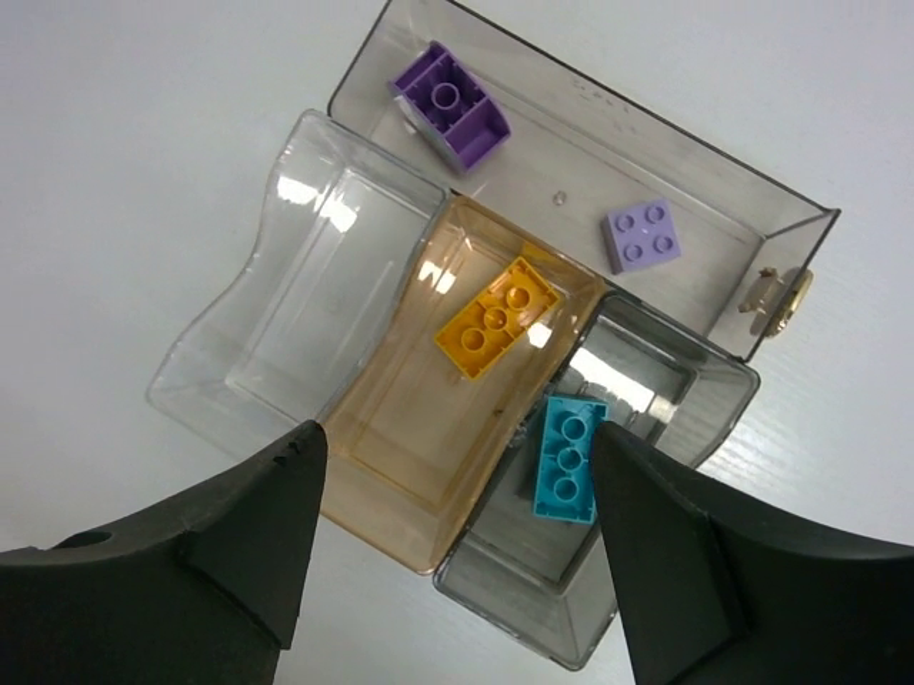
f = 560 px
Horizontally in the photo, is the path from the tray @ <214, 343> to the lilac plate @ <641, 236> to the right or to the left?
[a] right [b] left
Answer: [a] right
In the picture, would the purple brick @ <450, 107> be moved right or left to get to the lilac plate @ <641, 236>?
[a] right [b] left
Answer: [a] right
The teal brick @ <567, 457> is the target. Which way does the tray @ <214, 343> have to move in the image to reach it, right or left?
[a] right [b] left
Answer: [a] right
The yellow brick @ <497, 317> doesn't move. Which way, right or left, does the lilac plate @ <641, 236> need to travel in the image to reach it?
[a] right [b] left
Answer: [b] left
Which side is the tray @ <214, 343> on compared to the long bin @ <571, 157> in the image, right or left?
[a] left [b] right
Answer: [a] left
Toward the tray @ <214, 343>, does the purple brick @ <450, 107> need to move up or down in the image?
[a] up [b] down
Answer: [b] down
